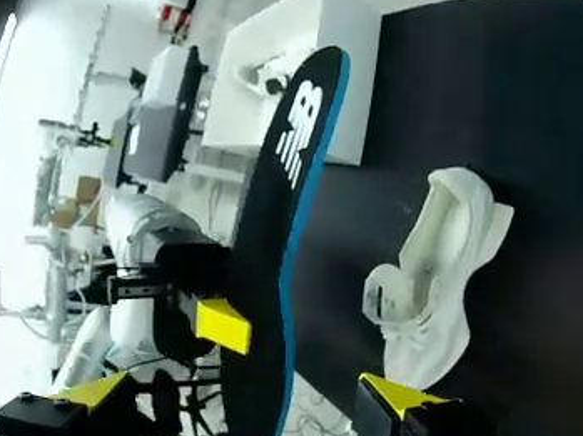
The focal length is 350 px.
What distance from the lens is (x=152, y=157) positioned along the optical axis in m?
1.779

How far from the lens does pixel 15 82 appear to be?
3.174 meters

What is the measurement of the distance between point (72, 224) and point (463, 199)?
14.644ft

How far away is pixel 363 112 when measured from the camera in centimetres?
58.3

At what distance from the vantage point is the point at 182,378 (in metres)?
2.189

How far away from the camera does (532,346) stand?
1.065ft

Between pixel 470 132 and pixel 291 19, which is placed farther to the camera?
pixel 291 19

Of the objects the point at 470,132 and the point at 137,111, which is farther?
the point at 137,111

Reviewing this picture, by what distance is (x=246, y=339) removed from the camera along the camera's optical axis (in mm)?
194

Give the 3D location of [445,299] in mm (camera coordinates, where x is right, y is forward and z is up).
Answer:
(168, 350, -83)

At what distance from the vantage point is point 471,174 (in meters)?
0.354

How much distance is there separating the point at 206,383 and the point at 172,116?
5.181 feet

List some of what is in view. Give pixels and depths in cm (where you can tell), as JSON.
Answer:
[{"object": "white box", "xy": [296, 42], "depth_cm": 67.6}, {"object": "black table", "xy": [496, 79], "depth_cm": 40.4}, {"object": "black insole", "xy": [288, 202]}, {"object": "white shoe", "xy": [433, 263], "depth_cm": 39.4}]

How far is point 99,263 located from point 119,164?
2.062m

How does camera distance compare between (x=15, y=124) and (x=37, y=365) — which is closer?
(x=15, y=124)

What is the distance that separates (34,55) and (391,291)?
4.849m

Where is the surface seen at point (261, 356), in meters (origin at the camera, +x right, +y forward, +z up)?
(-0.015, 0.181, -0.075)

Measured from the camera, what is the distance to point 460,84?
453mm
